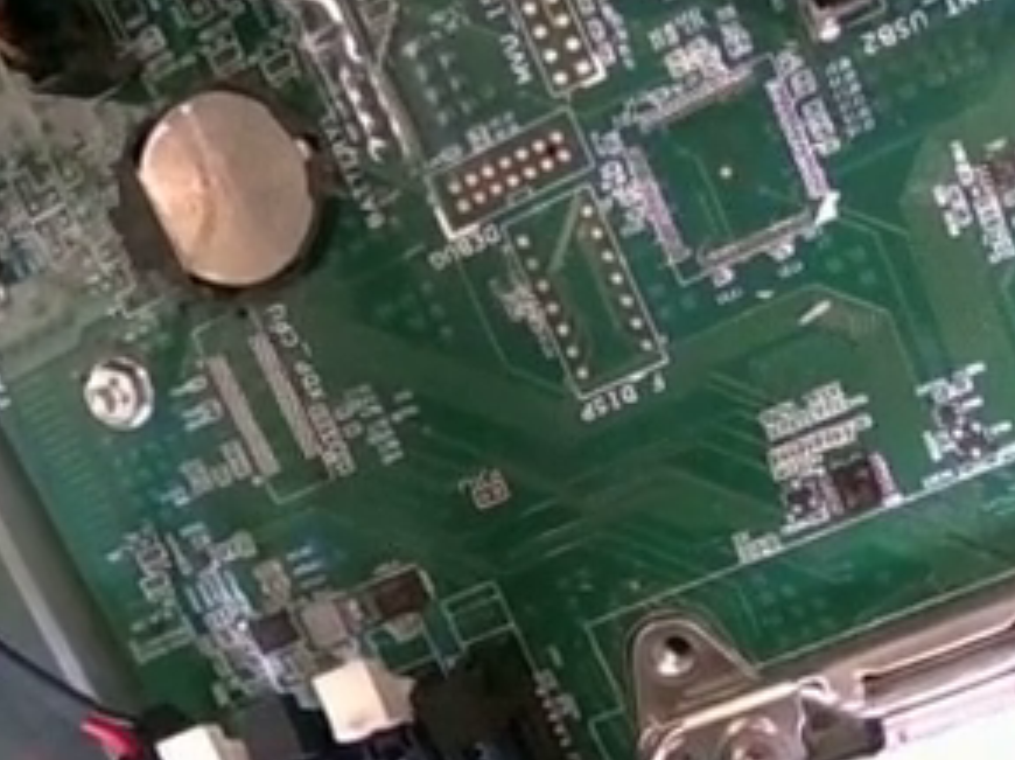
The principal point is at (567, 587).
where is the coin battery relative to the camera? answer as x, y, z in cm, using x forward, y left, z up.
(14.7, 3.7, 4.2)

